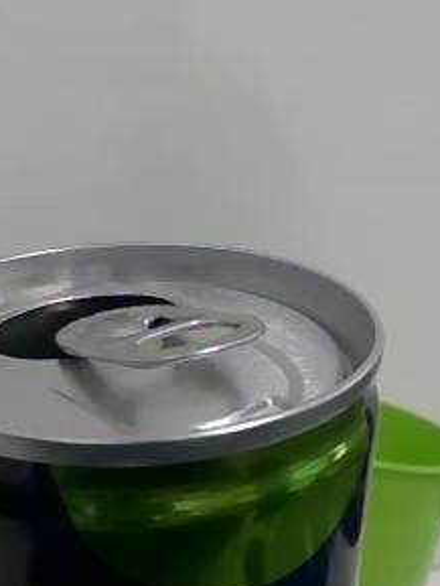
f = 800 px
Question: What depth does the camera see pixel (290, 128) at?
Answer: 21.6 inches.

Question: What depth does the camera see pixel (288, 61) at?
Answer: 21.0 inches.

Question: What depth does the camera see pixel (43, 161) at?
Answer: 17.5 inches.

Question: What depth does the camera see pixel (11, 71) at?
Answer: 16.6 inches.

Question: What depth does the camera see pixel (410, 378) at?
Answer: 28.1 inches.

Question: What depth does the camera see pixel (161, 163) at?
Answer: 19.4 inches.

Question: Estimate the real-world distance between pixel (43, 161) and pixel (288, 61).
Answer: 7.2 inches.

